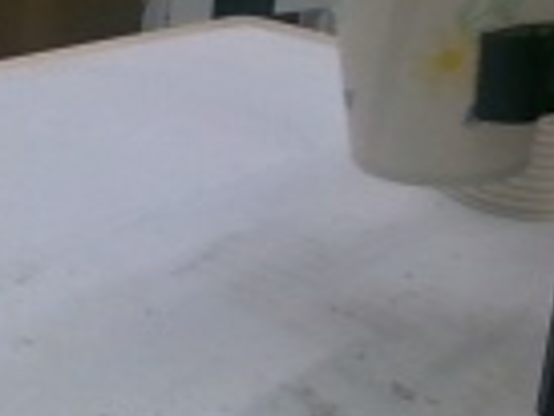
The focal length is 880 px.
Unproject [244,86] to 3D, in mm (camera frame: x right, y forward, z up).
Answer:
(-23, 581, 78)

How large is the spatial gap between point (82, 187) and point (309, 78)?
26.1 cm

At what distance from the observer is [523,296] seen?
35.6 cm

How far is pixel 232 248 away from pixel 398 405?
109 mm

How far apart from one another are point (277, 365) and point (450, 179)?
0.08 m

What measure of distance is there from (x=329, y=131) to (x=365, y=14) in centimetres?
26.9

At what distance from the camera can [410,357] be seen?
30.0 centimetres

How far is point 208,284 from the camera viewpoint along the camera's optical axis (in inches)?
12.83

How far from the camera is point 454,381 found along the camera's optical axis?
0.953ft

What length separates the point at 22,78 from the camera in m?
0.53

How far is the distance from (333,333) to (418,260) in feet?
0.25

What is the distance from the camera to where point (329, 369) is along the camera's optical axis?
285 millimetres

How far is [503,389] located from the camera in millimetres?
290

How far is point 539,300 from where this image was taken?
353 millimetres

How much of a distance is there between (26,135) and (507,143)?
0.887ft

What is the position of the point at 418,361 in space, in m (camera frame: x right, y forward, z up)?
(0.046, 0.299, -0.052)

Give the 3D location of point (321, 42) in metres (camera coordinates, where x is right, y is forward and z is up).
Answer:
(0.033, 0.729, 0.133)

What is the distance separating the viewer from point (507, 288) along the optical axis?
35.9 centimetres
